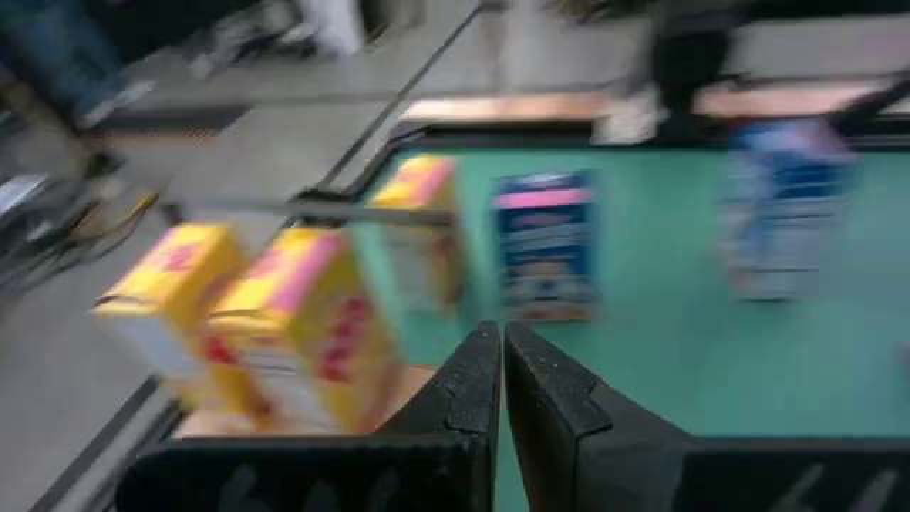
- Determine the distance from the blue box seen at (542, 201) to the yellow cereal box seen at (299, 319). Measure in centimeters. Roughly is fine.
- 18 cm
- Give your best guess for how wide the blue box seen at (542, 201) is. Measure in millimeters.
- 65 mm
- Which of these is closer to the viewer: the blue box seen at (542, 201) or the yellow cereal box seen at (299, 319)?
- The yellow cereal box
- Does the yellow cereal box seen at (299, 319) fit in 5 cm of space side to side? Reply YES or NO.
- NO
